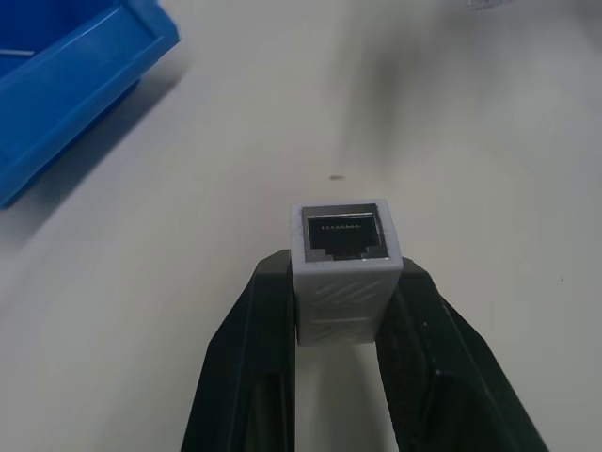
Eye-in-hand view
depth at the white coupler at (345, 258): 72 millimeters
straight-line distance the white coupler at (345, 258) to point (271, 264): 19 millimeters
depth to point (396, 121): 174 millimeters
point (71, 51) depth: 145 millimeters
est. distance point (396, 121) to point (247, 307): 134 millimeters
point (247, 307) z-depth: 70 millimeters
